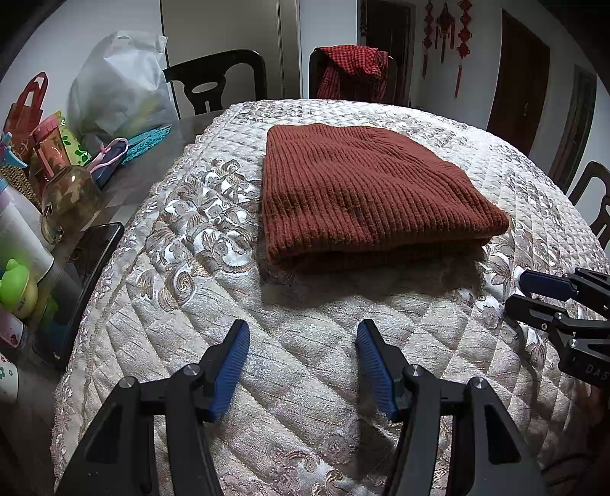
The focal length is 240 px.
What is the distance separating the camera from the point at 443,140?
33.5 centimetres

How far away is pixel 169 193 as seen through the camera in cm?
22.2

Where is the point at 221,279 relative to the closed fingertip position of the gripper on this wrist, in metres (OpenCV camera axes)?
(-0.053, -0.023, 0.020)

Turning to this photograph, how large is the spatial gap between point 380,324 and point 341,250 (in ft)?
0.162

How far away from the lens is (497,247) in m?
0.163

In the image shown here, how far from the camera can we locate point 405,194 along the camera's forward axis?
0.133 meters

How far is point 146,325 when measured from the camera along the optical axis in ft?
0.414

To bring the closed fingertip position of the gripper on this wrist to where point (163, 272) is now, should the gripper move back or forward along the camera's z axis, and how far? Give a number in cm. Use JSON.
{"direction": "forward", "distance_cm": 2.4}

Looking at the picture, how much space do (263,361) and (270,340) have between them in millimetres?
13

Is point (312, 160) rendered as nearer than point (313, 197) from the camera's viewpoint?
No

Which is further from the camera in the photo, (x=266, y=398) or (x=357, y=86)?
(x=357, y=86)

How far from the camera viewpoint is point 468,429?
4.3cm

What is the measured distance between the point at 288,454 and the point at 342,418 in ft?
0.105

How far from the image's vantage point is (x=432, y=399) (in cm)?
5.6

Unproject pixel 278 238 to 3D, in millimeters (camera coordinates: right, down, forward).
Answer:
(-13, -13, 129)

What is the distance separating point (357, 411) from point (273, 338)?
0.060 m

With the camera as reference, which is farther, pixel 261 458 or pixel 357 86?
pixel 357 86

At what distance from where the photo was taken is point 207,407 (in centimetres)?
6.1

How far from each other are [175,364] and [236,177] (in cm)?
19.9

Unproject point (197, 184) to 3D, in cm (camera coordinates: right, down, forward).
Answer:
(-11.5, -8.6, 23.2)

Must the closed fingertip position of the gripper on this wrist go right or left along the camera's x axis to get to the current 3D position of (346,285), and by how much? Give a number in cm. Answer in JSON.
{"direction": "right", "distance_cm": 2.9}

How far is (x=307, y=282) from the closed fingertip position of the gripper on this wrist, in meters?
0.028

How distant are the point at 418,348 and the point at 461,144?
431 mm

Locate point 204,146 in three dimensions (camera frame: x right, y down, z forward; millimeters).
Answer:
(-150, -180, 310)

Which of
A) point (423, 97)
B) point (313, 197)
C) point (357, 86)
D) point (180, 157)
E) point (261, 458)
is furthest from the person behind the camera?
point (423, 97)

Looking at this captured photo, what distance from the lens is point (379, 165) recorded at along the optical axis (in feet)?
0.547

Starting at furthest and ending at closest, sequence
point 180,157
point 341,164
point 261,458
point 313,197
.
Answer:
1. point 180,157
2. point 341,164
3. point 313,197
4. point 261,458
